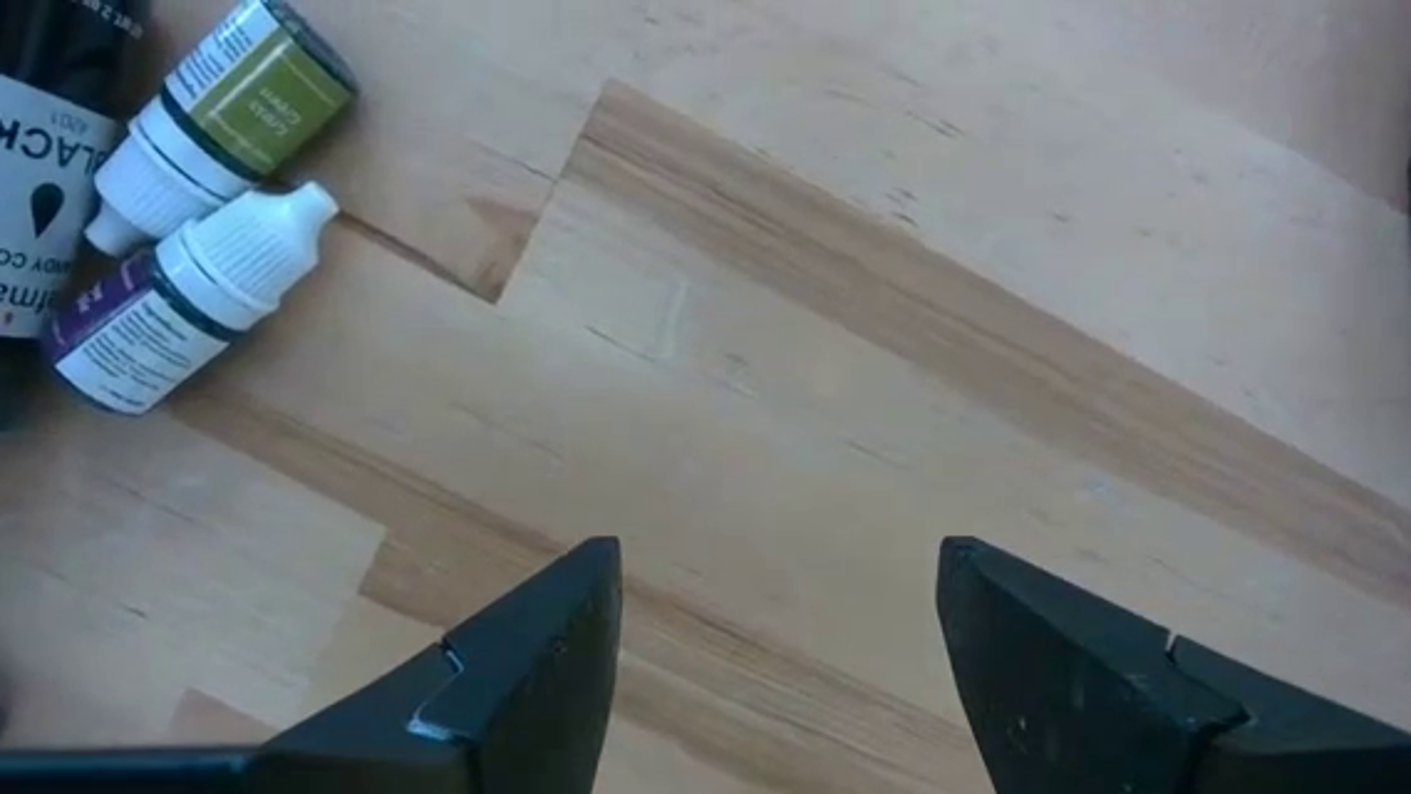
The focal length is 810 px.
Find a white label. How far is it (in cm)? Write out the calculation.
Location: (23, 145)
Endpoints: (24, 85), (24, 336)
Size in pixels = 336 − 85 = 251 px
Real size ≈ 3.6 cm
Distance = focal length × real size / size in pixels = 810 × 3.6 / 251 = 11.6 cm
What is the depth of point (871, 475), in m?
0.143
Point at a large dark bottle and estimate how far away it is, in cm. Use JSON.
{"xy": [28, 53], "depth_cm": 11.2}
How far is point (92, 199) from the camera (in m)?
0.127
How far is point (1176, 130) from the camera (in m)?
0.138
